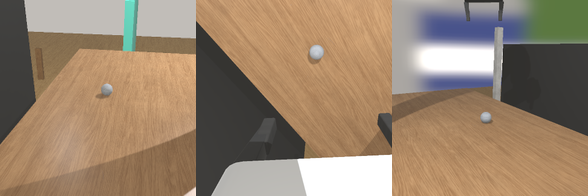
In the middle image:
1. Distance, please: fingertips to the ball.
Approx. 30.1 centimeters.
